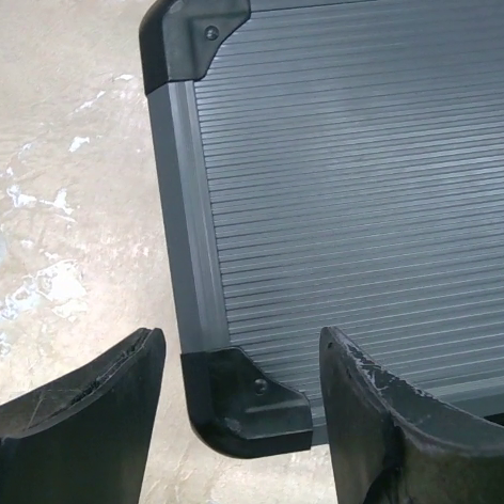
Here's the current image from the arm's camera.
Determine whether the briefcase @ 445,192 is positioned to the right of the gripper in the frame. Return a boolean. -> True
How far does the hand need to go straight ahead to be even with the briefcase @ 445,192? Give it in cm. Reply in plain English. -> Looks like 7.4 centimetres.
